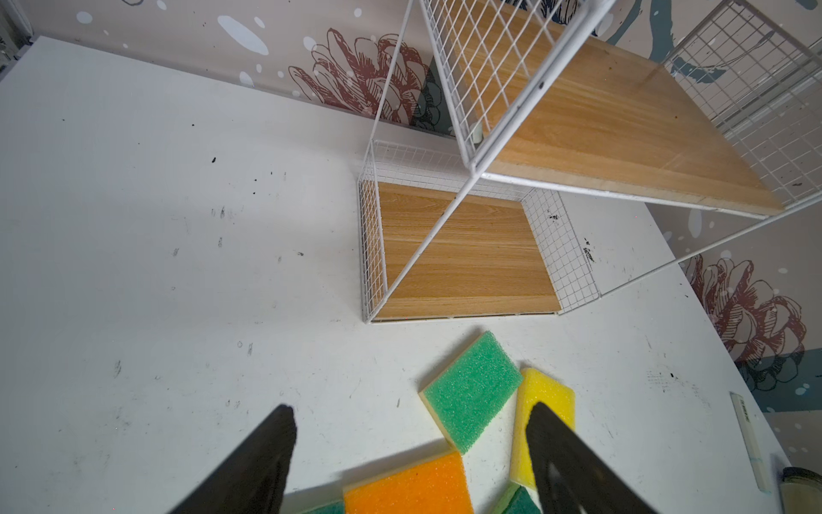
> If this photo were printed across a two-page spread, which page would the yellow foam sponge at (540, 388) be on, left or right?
right
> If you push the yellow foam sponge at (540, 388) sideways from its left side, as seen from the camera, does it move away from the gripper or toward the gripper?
away from the gripper
